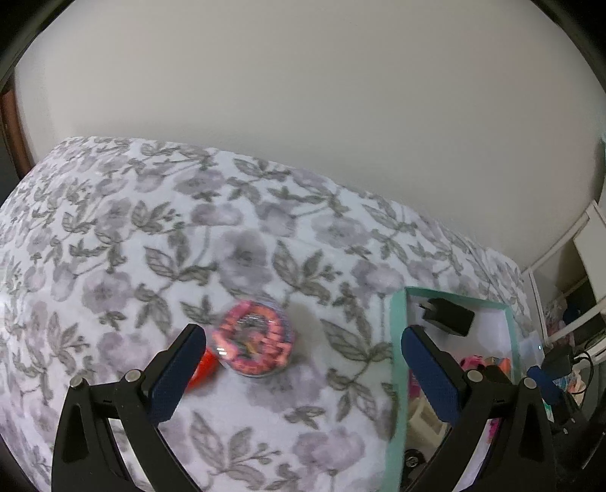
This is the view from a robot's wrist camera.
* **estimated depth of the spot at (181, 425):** 14.0 centimeters
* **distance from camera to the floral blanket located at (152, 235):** 23.3 centimeters
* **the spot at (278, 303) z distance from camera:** 22.4 centimeters
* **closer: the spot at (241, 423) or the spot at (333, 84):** The spot at (241, 423)
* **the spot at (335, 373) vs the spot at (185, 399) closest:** The spot at (185, 399)
